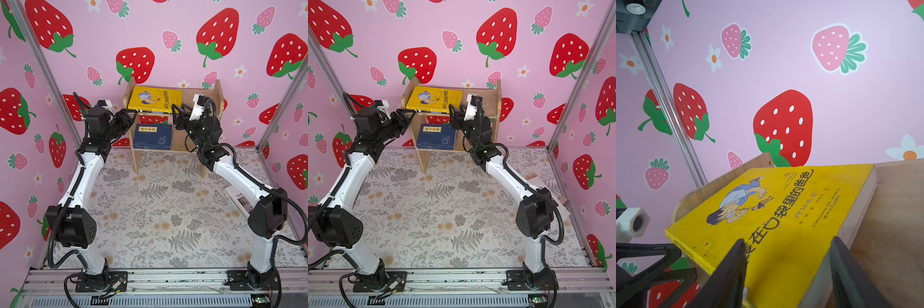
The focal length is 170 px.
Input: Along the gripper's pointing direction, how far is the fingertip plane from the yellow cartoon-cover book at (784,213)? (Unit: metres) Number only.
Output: 0.048
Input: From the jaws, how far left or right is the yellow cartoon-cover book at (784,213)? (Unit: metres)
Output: left: 0.002
